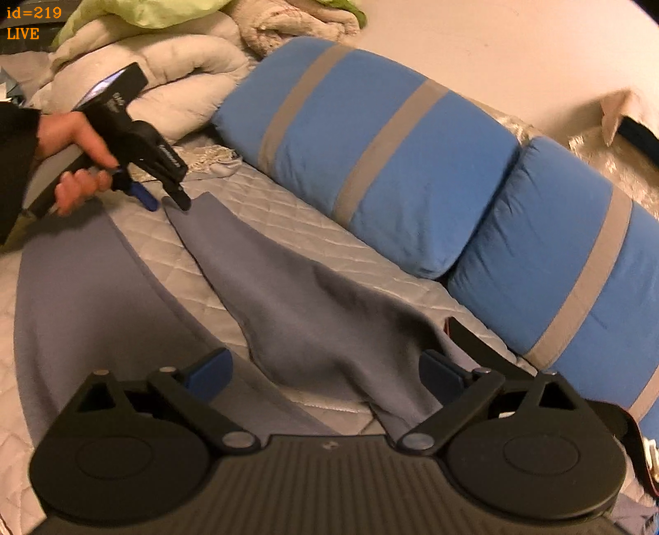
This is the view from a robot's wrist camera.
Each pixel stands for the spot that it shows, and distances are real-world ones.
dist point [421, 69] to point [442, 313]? The distance is about 0.774 meters.
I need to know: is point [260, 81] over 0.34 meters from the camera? Yep
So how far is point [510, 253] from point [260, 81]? The distance is about 0.591 meters.
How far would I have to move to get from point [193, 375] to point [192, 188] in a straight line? Around 0.456 meters.
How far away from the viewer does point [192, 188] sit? It's about 0.465 meters away.
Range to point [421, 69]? Point [421, 69] sits about 0.736 meters away.
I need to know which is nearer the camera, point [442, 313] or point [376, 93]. Looks like point [442, 313].
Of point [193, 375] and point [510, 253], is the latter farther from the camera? Yep
